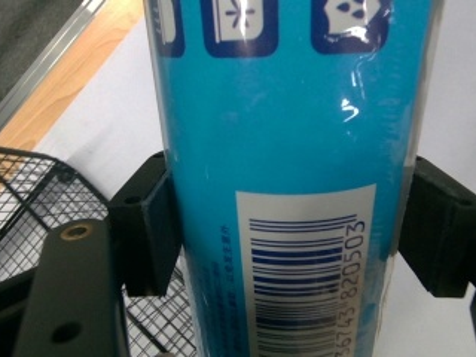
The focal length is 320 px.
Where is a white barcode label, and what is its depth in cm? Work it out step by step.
Position in the image: (304, 231)
Opposite edges: (244, 277), (363, 270)
Apparent span = √((363 − 244)² + (277 − 270)²) = 119 px
Actual span ≈ 2.7 cm
Depth = focal length × actual span ÷ apparent span = 320 × 2.7 ÷ 119 = 7.3 cm
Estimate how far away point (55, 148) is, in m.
0.329
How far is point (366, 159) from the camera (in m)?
0.063
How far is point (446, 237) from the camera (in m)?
0.076
